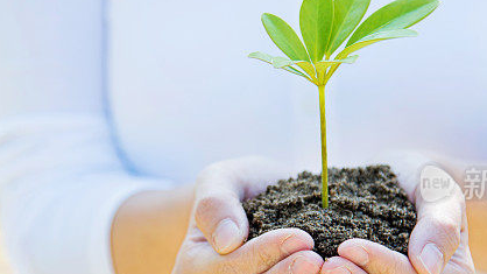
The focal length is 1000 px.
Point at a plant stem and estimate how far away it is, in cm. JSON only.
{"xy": [323, 149], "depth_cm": 49.4}
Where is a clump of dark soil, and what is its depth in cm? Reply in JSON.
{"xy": [344, 212], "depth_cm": 51.8}
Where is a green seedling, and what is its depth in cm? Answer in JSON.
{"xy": [334, 34], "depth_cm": 48.7}
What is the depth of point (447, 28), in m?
0.57
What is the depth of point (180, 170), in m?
0.62
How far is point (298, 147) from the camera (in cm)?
59.9
